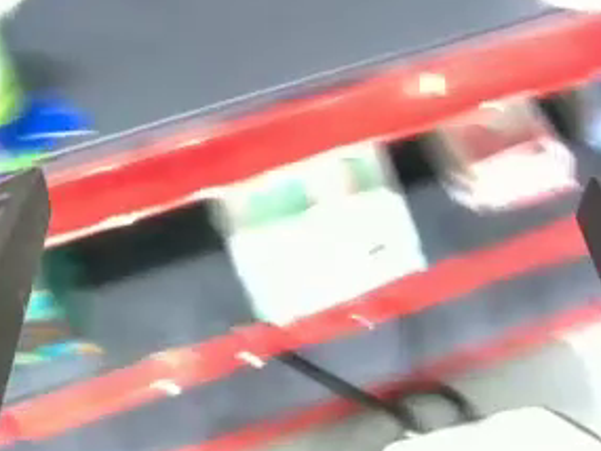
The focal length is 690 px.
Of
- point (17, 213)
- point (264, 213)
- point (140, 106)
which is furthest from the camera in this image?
point (264, 213)

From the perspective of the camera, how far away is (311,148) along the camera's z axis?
1.240 feet

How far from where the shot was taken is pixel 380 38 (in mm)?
384

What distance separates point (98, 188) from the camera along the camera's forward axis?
34.6 cm

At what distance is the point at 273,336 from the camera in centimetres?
72.9

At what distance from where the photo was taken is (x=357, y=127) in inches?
15.00

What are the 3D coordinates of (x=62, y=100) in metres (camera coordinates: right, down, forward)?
(-0.123, -0.064, 0.355)

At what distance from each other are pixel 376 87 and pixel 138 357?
0.43 m

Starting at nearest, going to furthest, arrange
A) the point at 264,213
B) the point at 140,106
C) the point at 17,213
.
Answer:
the point at 17,213, the point at 140,106, the point at 264,213

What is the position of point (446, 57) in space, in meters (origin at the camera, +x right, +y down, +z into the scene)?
(0.078, -0.090, 0.381)

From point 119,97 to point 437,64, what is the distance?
170mm

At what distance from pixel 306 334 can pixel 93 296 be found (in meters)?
0.23

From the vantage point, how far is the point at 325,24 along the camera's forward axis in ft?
1.27

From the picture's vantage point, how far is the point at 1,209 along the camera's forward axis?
0.11m

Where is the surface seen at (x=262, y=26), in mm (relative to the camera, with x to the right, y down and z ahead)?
(-21, -109, 383)

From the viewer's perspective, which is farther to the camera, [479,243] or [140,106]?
[479,243]

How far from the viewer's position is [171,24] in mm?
380

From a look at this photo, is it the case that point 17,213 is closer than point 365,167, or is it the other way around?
point 17,213

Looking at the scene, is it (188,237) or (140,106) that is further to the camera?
(188,237)

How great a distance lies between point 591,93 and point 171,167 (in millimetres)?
654

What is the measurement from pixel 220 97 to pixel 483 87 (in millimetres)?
148

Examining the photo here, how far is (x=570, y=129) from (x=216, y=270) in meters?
0.46

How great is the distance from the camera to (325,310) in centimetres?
73.2
